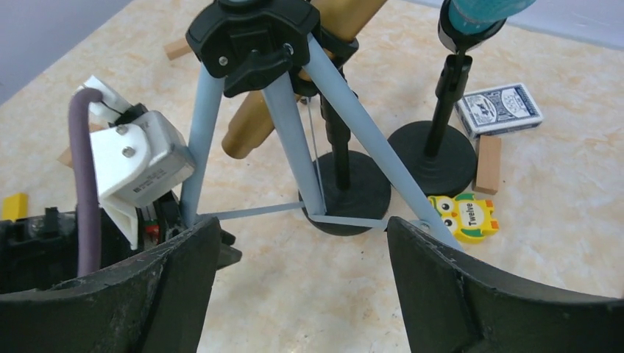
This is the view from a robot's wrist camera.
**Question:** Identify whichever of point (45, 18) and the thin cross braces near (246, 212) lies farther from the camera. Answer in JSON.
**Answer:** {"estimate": "point (45, 18)"}

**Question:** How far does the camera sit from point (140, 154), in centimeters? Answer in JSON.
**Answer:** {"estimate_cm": 16.9}

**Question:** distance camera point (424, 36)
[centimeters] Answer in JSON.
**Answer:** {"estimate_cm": 51.4}

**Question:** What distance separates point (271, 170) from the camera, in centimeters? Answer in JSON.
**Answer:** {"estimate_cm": 42.7}

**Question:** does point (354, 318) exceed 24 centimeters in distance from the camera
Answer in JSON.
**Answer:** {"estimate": true}

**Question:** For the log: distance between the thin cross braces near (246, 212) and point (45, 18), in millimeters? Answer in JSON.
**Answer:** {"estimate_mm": 622}

